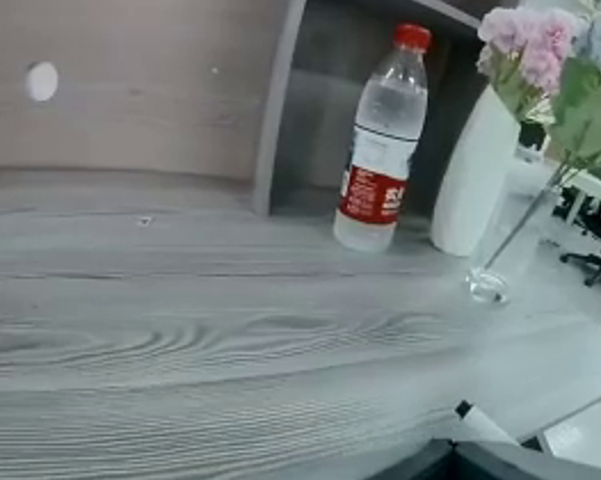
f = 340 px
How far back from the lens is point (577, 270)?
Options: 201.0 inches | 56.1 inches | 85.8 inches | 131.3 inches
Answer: 85.8 inches
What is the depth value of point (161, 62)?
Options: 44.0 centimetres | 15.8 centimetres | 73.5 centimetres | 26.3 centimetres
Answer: 44.0 centimetres
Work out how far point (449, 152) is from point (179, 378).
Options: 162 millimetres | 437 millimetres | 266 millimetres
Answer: 437 millimetres
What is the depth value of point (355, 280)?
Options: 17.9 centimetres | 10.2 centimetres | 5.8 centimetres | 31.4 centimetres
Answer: 31.4 centimetres
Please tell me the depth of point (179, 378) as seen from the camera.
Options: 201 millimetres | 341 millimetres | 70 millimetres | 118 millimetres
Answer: 201 millimetres
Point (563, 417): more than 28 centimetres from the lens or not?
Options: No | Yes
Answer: No
